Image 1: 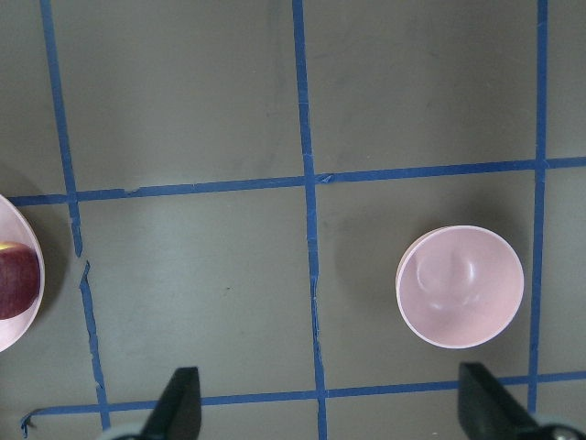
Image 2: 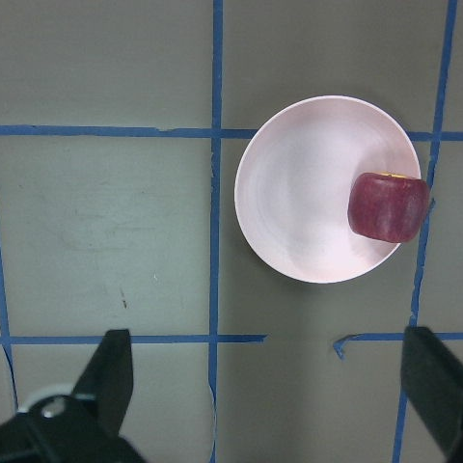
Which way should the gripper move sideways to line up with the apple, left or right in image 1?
left
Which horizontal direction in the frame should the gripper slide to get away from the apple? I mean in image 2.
left
